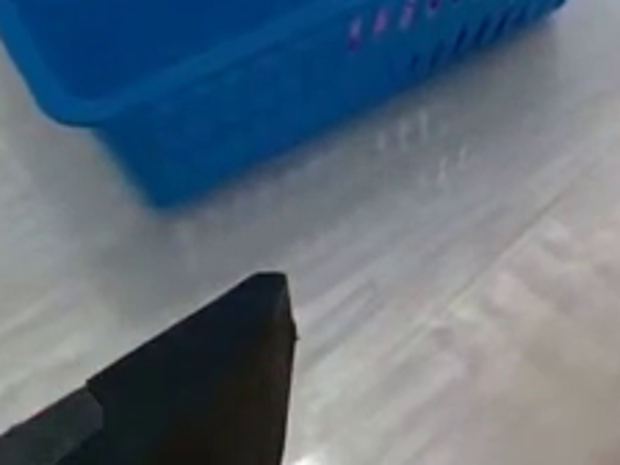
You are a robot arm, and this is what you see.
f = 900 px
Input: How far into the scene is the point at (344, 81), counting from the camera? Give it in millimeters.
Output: About 214 mm from the camera.
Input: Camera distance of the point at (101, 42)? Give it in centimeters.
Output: It's 24.3 cm away.
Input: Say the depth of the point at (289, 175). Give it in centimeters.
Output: It's 22.3 cm away.
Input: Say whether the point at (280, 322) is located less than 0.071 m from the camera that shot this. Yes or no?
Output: no
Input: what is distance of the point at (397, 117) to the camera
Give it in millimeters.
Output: Roughly 232 mm.
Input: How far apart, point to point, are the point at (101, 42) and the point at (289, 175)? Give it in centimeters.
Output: Roughly 6.5 cm in a straight line.
